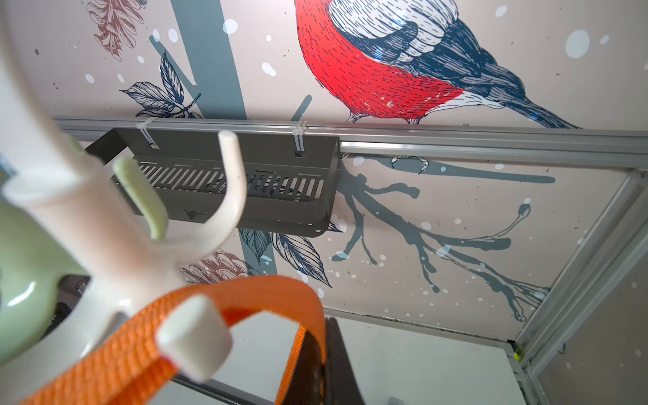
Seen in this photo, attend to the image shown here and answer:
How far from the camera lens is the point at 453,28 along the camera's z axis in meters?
0.28

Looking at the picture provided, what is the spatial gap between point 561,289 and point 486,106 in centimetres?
34.7

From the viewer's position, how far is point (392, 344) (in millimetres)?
494

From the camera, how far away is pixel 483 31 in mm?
276

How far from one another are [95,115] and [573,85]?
79.6 centimetres

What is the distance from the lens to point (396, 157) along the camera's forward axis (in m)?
0.38

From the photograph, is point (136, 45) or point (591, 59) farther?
point (136, 45)

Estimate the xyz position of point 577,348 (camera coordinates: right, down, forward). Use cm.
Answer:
(44.3, 24.0, 39.3)

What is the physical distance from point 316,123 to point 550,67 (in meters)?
0.31

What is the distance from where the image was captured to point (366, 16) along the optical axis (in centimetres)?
29.8

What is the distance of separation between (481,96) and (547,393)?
55.8 cm

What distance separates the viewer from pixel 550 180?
335 millimetres

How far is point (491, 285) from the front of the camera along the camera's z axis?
453mm

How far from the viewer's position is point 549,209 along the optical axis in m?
0.36

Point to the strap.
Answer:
[245,290]

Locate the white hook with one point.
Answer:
(105, 245)

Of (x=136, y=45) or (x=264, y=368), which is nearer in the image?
(x=136, y=45)

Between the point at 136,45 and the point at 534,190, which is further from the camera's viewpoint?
the point at 136,45

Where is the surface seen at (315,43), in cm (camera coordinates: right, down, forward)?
(-1.0, -21.0, 32.7)
